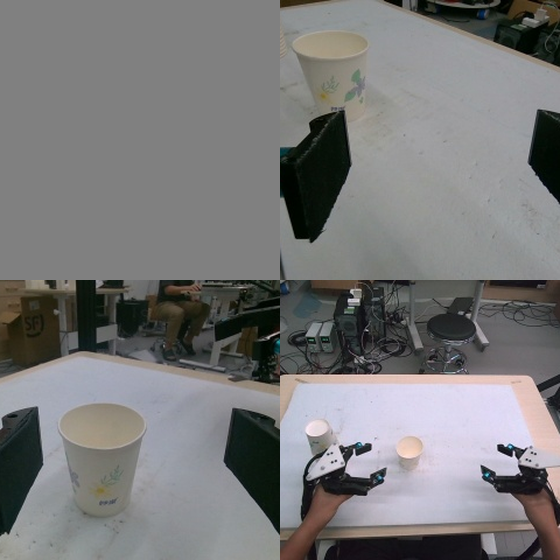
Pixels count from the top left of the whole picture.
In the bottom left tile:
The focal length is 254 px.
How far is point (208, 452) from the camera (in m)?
0.308
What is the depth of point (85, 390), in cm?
47.5
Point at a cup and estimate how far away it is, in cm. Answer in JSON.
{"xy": [103, 455], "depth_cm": 17.7}
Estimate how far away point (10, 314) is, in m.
2.433
